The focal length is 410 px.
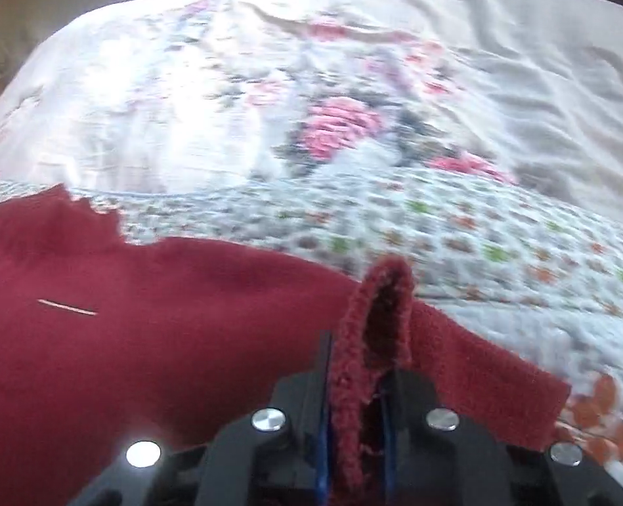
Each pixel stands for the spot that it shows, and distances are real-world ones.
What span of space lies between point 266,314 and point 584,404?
19.8 cm

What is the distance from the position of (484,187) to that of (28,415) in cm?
36.1

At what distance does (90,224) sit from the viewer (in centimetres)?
40.5

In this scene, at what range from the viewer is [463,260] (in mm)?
238

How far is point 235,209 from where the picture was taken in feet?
1.157

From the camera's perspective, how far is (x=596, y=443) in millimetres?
170

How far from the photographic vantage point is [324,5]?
774 millimetres

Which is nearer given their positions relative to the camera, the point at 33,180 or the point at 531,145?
the point at 531,145

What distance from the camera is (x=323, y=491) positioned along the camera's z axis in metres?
0.064

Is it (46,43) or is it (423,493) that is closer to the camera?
(423,493)

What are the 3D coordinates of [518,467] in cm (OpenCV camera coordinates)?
(3.9, 4.2, 6.2)

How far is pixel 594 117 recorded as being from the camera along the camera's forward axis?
45.0 centimetres

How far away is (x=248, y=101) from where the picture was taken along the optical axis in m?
0.672

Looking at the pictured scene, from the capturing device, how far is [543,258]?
0.746ft

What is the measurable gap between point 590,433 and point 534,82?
53.9 centimetres

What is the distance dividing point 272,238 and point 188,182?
33.8 cm

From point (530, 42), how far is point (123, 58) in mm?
943

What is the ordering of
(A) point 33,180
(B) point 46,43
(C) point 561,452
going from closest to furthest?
(C) point 561,452 → (A) point 33,180 → (B) point 46,43

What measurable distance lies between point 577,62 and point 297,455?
71.6cm

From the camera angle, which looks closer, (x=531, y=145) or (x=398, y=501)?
(x=398, y=501)

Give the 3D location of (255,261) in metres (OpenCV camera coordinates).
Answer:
(-0.039, 0.006, 0.281)

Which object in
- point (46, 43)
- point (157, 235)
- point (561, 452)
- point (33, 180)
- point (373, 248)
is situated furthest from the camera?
point (46, 43)

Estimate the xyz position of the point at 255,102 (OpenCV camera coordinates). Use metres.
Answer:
(-0.101, -0.261, 0.666)
